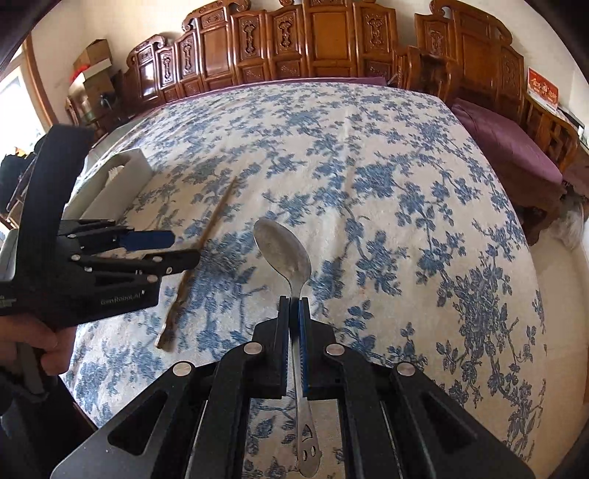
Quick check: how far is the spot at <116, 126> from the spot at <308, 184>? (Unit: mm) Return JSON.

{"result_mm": 1985}

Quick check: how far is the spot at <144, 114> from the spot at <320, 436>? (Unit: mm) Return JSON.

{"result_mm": 2005}

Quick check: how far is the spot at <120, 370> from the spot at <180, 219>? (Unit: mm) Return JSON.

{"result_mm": 177}

